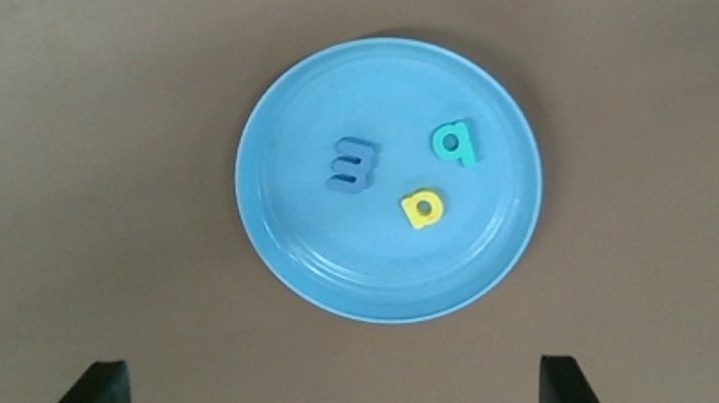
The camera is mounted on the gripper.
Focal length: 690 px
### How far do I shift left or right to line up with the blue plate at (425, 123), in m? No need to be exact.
Right 0.04 m.

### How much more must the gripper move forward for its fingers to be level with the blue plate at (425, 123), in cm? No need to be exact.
Approximately 29 cm.

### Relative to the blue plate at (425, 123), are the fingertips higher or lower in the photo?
Lower.

